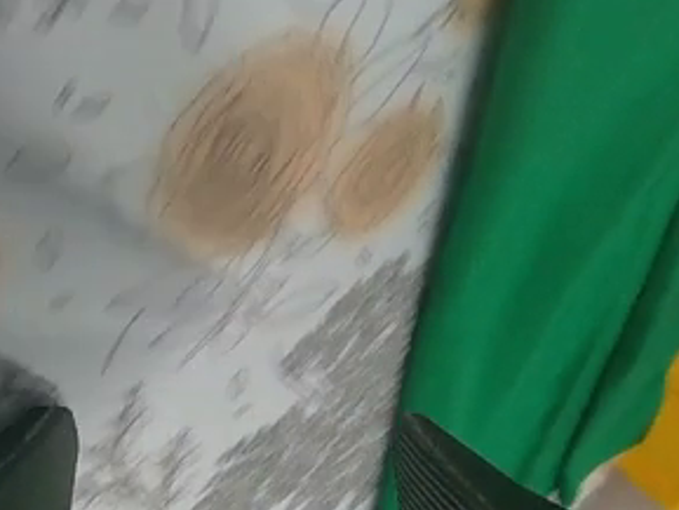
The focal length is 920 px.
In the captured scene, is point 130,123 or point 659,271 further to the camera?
point 659,271

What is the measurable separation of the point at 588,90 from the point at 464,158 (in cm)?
2.8

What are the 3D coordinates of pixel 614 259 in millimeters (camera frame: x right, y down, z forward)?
(85, 2, 300)

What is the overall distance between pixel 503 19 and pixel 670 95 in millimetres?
73

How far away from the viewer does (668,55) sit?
0.212 meters

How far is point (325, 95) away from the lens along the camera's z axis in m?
0.149

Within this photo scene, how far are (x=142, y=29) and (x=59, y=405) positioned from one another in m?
0.064

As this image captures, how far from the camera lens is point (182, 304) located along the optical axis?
0.153 meters

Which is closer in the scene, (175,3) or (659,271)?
(175,3)

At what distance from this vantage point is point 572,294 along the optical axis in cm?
28.0

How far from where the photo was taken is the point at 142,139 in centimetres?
12.3

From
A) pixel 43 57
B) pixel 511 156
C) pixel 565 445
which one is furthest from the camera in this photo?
pixel 565 445

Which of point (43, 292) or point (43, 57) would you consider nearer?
point (43, 57)

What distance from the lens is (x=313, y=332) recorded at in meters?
0.197

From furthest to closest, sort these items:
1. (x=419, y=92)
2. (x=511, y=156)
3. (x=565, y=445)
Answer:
(x=565, y=445) → (x=511, y=156) → (x=419, y=92)

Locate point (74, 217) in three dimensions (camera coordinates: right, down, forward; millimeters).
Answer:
(-36, -5, 122)

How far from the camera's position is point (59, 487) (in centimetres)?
13.6

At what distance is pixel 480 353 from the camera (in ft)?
0.863

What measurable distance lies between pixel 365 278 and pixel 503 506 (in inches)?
3.97

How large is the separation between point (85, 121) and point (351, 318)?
103mm

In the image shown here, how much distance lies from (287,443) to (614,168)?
0.344 ft

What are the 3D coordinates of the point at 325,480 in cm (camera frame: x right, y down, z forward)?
(-0.4, 6.4, 26.0)

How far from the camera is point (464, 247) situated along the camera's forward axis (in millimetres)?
210
